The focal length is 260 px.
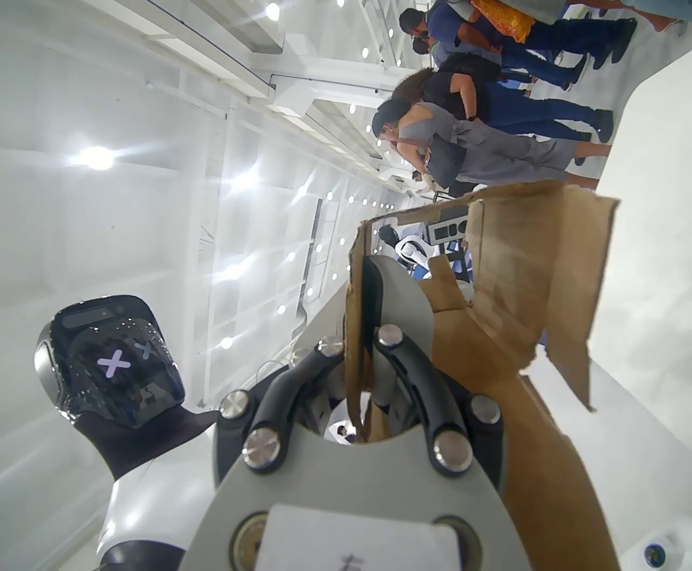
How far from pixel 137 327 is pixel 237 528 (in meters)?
0.48

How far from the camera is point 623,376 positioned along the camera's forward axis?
39.4 cm

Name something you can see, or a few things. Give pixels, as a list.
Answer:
- carton (518, 281)

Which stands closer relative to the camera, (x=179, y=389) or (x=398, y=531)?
(x=398, y=531)

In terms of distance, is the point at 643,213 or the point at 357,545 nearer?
the point at 357,545

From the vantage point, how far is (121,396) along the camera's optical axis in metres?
0.33

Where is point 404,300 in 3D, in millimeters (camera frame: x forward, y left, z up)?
(97, -17, -12)

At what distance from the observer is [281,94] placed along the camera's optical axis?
13.061ft

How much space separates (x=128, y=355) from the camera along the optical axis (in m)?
0.35

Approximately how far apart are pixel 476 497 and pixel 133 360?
48.6cm

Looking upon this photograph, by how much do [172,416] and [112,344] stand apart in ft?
0.46

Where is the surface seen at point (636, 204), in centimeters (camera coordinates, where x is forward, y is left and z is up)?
(48.6, -52.8, 12.2)

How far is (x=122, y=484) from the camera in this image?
28.3cm

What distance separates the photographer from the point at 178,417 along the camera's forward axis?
36.6cm

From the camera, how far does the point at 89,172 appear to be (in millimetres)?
2548

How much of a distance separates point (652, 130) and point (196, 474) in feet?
3.14

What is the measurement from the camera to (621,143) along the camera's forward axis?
1.887 feet

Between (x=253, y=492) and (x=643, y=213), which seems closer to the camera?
(x=253, y=492)
